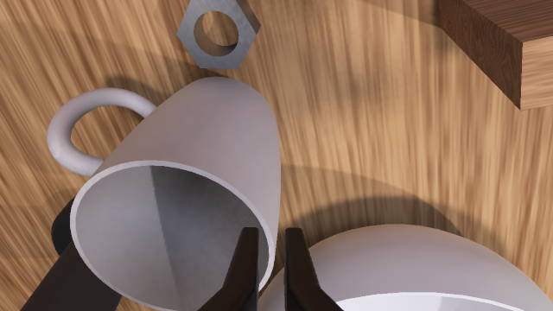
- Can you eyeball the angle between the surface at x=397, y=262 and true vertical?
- 5°
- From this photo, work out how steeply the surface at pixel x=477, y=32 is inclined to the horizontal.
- 90°
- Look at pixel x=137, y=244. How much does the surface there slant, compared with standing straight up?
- 1°
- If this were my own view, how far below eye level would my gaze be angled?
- 58°
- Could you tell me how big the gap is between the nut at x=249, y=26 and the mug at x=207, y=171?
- 0.9cm
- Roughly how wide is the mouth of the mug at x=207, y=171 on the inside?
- 8.6cm
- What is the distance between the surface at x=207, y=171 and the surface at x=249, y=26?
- 9.7cm
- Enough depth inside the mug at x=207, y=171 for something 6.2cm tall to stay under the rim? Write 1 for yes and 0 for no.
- 1
